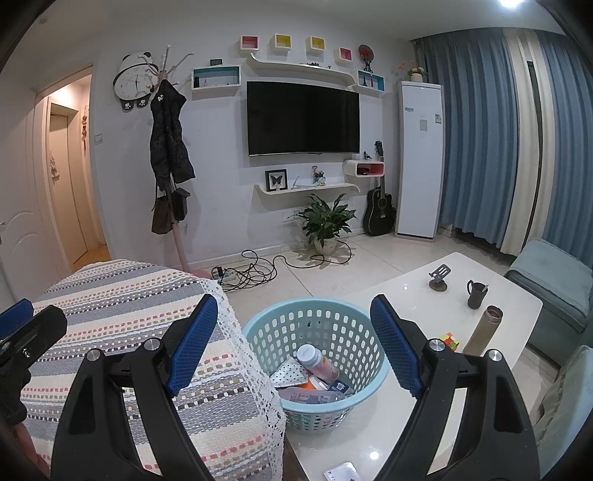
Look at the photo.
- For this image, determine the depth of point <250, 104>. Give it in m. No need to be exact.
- 1.52m
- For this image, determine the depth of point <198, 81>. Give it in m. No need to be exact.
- 1.31m
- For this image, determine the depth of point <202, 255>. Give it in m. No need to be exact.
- 1.85m
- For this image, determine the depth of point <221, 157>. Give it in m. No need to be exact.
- 1.64m
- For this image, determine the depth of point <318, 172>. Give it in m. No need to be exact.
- 2.02m
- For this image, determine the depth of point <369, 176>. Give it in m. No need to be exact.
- 2.07m
